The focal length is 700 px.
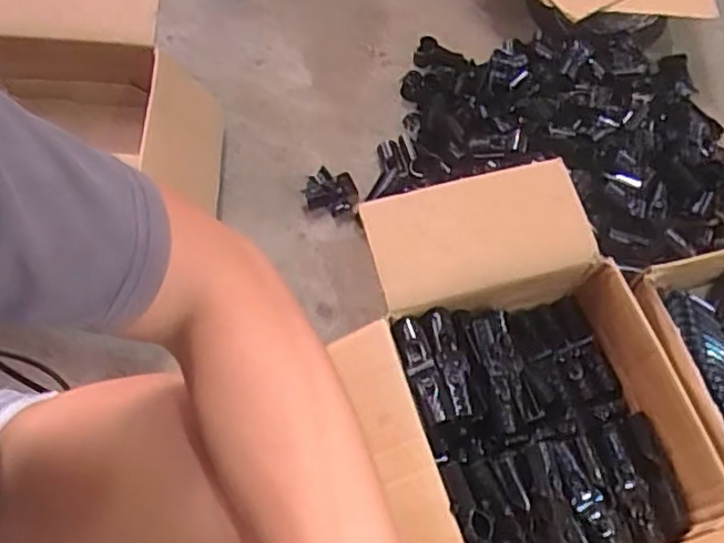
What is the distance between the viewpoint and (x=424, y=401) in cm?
73.1

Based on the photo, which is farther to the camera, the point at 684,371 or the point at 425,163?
the point at 425,163

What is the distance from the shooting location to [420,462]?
0.707 metres

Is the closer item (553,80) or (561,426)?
(561,426)

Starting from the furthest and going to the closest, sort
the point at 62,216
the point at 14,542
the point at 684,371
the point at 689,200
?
1. the point at 689,200
2. the point at 684,371
3. the point at 14,542
4. the point at 62,216

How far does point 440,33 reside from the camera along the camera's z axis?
1104mm

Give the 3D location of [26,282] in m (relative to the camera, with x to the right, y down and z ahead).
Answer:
(-0.146, 0.005, 0.303)

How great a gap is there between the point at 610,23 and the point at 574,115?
25.1 cm

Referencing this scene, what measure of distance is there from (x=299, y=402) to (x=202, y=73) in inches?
31.53

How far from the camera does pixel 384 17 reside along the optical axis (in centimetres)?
114.0

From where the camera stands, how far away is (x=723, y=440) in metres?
0.748

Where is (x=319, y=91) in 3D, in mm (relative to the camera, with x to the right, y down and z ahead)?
(-65, -280, 1083)

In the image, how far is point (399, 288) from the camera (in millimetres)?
785

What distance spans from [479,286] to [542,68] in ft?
1.378

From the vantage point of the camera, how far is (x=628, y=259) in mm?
933

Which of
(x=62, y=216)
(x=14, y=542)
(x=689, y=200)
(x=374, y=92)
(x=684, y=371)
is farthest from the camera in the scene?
(x=374, y=92)

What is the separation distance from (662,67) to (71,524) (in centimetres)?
108.0

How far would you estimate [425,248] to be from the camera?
80.7 centimetres

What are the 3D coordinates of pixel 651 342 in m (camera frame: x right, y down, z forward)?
(0.331, 0.082, 0.798)

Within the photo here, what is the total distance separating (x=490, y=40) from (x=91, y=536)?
93.0 centimetres

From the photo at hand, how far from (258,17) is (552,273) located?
0.652m

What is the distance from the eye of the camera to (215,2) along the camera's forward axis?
1.145 metres
